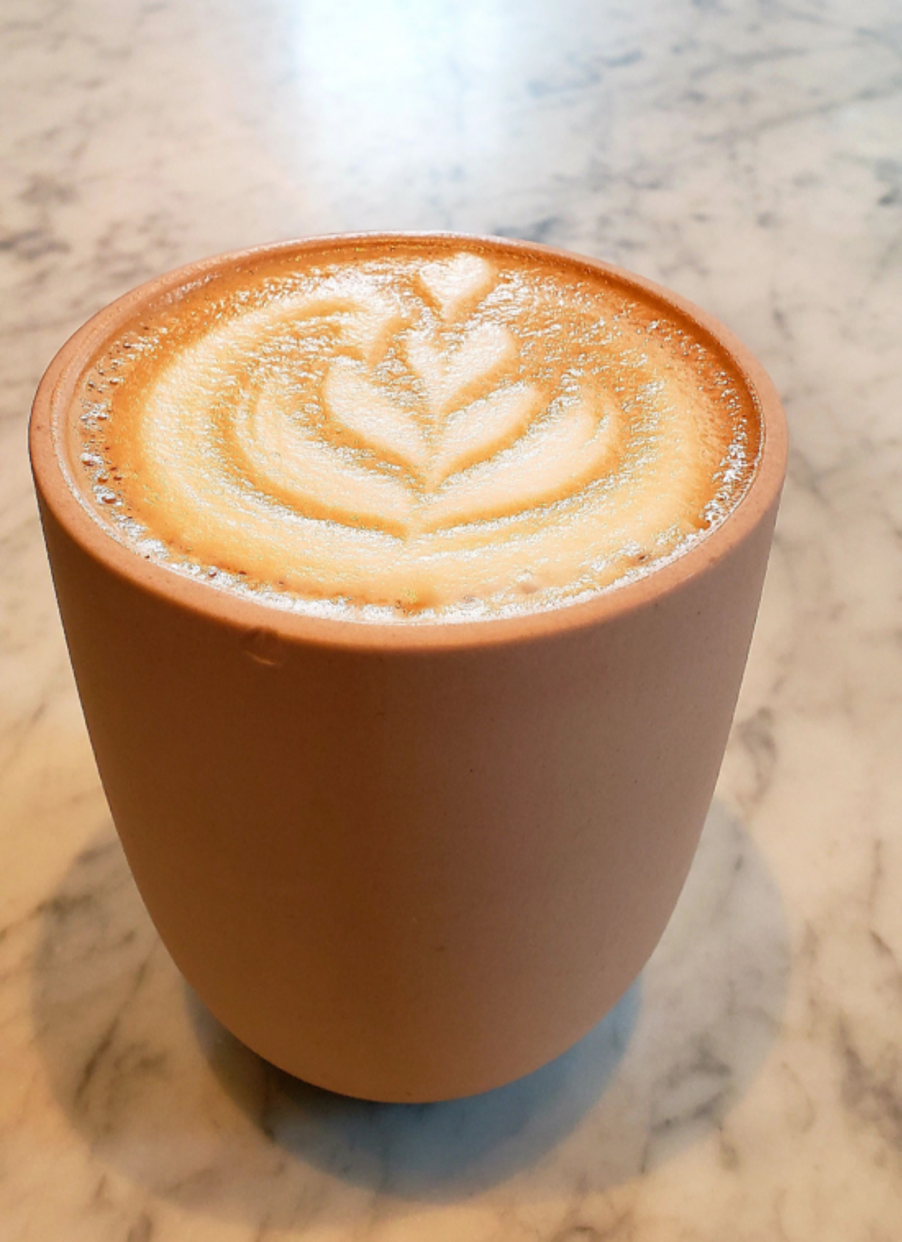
What would you say the width of the pink ceramic cup near (405, 778) is?
A. 43 millimetres
B. 65 millimetres
C. 29 millimetres
D. 99 millimetres
=> D
If I drew a straight line from the cup rim near (391, 630) to the pink ceramic cup near (405, 778), how long would it be?
=> 18 millimetres
The cup rim — how long is it?
A. 83 millimetres
B. 182 millimetres
=> A
What is the depth value of the cup rim?
A. 202 millimetres
B. 384 millimetres
=> A
Give me the longest visible dimension of the coffee crema.
A. 214 millimetres
B. 85 millimetres
C. 53 millimetres
D. 135 millimetres
=> B
